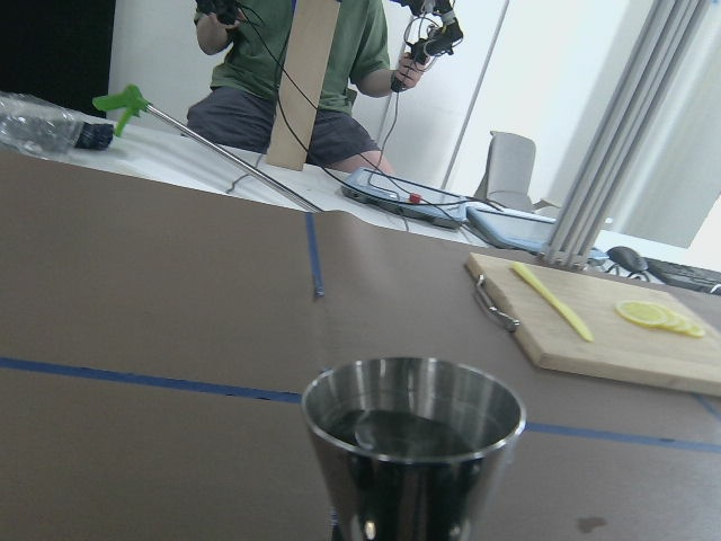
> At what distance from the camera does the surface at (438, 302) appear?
57.6 cm
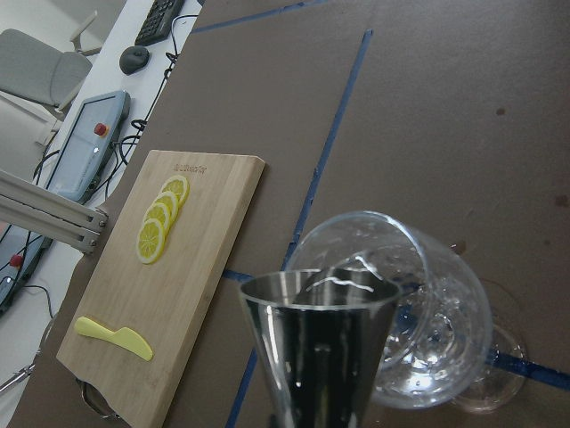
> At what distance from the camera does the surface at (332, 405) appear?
15.8 cm
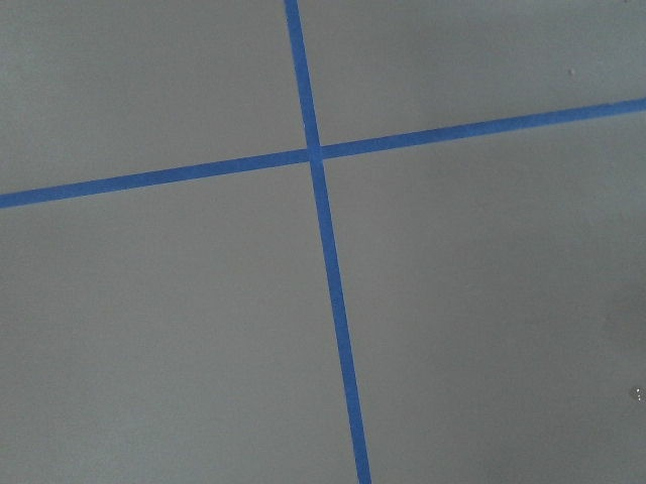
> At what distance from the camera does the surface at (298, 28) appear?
35.5 cm
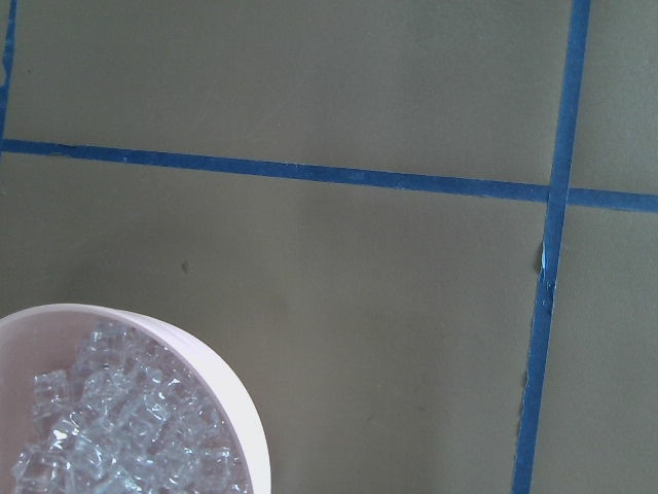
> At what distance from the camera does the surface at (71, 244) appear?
35.0 cm
